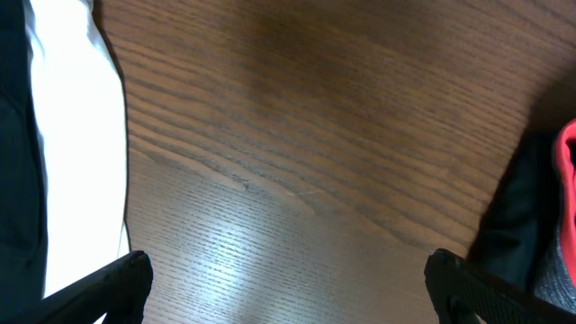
Prompt: how much further forward from fingertips to the black garment at column 22, row 211
Response: Approx. 10.6 cm.

Prompt: how much further forward from fingertips to the white garment at column 76, row 85
Response: Approx. 14.3 cm.

Prompt: So is the black garment at column 22, row 211 left of the fingers, or right of them?
Response: I'm going with left.

